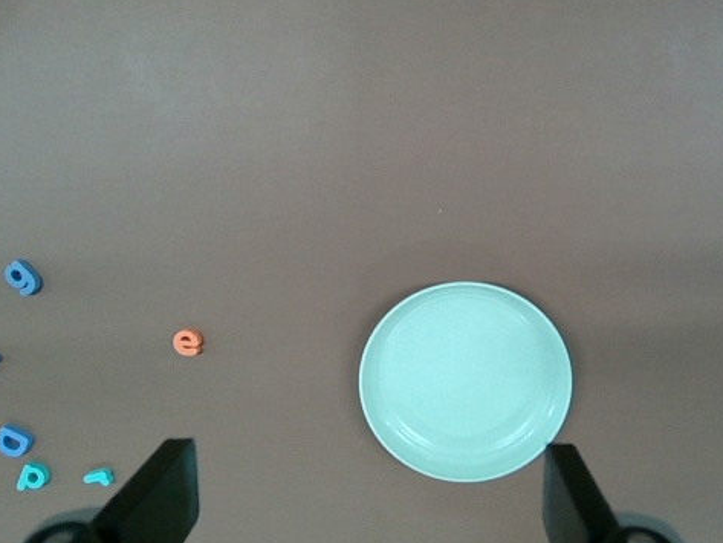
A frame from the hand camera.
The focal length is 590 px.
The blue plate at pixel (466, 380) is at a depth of 570 millimetres.
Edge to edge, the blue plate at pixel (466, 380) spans 198 millimetres.
